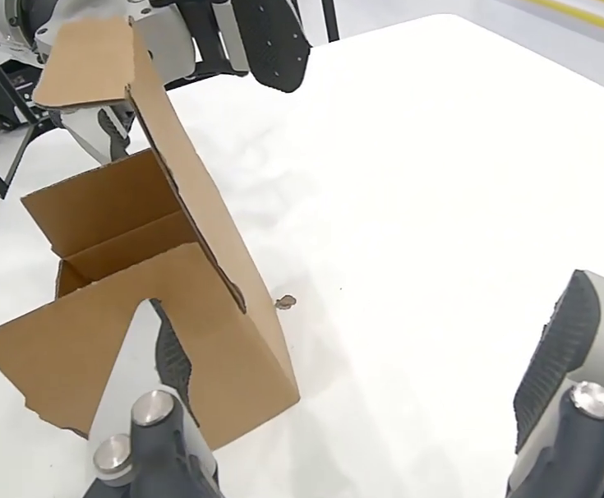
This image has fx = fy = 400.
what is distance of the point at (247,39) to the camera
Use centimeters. Roughly 23 cm
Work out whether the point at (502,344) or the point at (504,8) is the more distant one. The point at (504,8)
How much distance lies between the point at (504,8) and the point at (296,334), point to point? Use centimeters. Roughly 276 cm
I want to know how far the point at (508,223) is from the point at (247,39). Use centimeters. Roughly 20 cm
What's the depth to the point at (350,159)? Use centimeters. Roughly 35 cm
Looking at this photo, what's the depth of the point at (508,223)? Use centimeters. Roughly 25 cm
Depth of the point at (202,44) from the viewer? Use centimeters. Roughly 25 cm
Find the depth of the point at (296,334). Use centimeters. Roughly 24 cm
